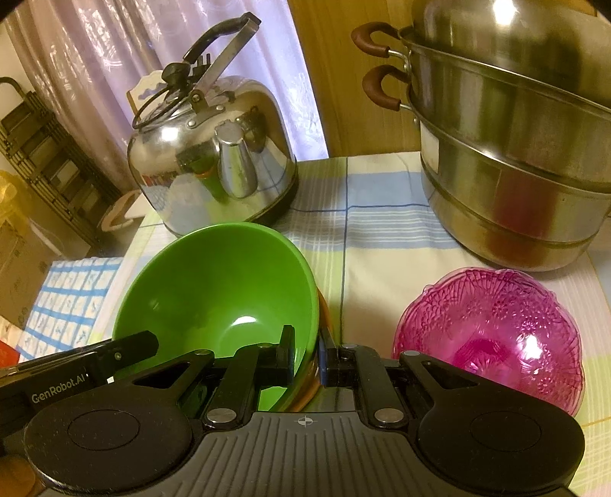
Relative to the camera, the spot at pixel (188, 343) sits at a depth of 0.196 meters.
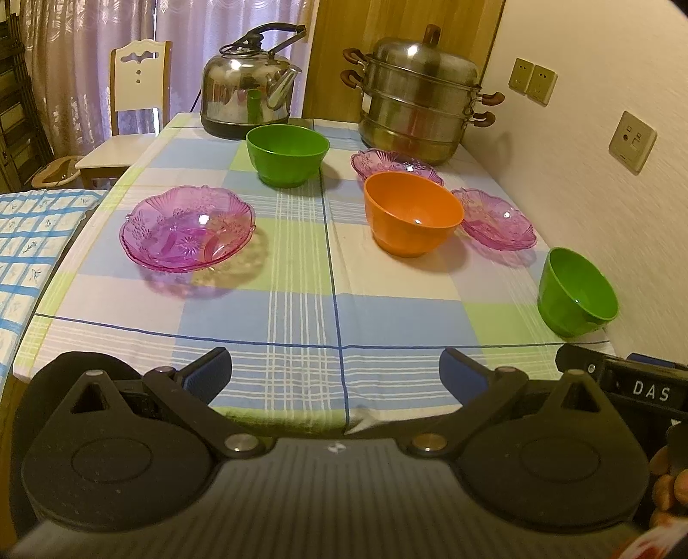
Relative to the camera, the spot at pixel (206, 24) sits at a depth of 1.183 meters.
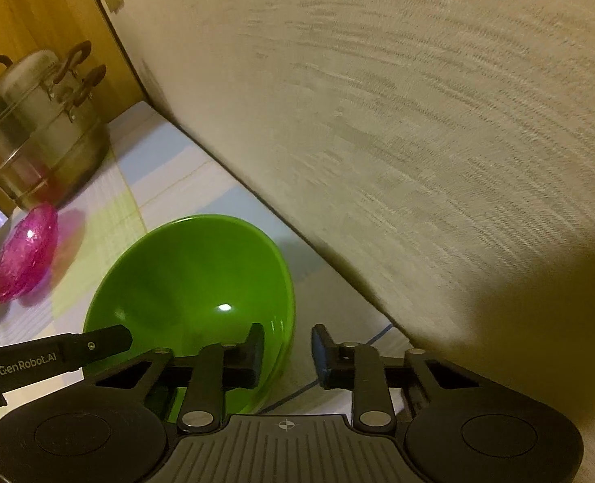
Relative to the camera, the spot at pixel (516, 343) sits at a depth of 0.103 meters.
